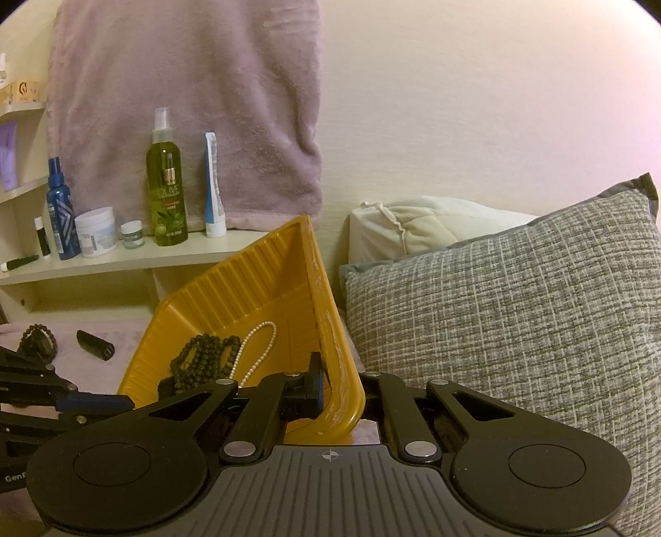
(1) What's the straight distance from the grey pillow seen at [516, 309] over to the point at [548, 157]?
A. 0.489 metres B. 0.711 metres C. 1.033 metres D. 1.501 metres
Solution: A. 0.489 metres
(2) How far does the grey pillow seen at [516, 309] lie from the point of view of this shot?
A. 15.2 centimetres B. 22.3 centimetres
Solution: B. 22.3 centimetres
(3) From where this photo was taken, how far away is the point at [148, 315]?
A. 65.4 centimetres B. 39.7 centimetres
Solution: B. 39.7 centimetres
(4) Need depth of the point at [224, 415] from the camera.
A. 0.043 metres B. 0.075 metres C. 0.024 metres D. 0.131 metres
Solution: B. 0.075 metres
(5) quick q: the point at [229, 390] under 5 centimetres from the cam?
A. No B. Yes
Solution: A. No
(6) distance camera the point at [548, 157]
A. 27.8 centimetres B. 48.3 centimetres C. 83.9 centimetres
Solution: B. 48.3 centimetres
